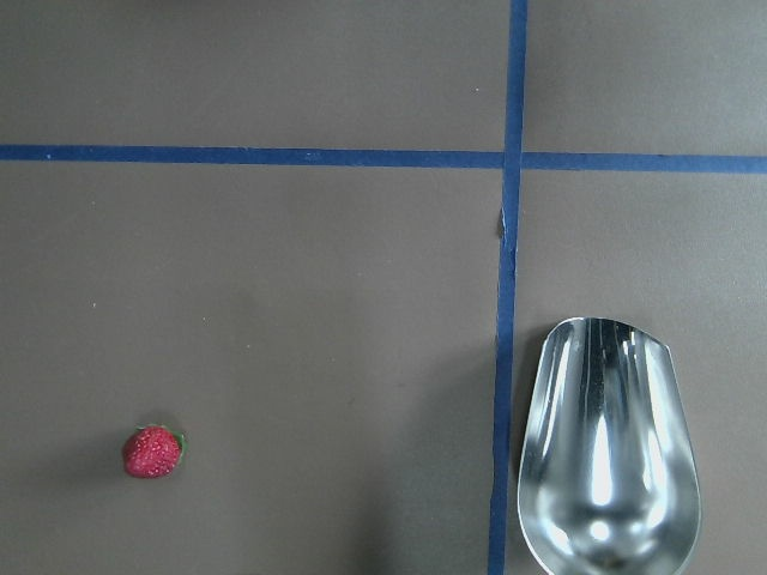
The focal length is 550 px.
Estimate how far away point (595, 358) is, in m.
0.321
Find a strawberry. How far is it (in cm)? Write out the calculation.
Pixel: (152, 449)
Edges: (153, 425), (153, 477)
Span in the image = 477 - 425 = 52 px
Real span ≈ 3.0 cm
Distance = focal length × real span / span in the image = 550 × 3.0 / 52 = 31.7 cm
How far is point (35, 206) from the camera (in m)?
0.349
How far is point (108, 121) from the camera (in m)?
0.344
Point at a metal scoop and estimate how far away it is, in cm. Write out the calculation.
Pixel: (608, 500)
Edges: (524, 446), (689, 446)
Span in the image = 689 - 524 = 165 px
Real span ≈ 9.2 cm
Distance = focal length × real span / span in the image = 550 × 9.2 / 165 = 30.7 cm
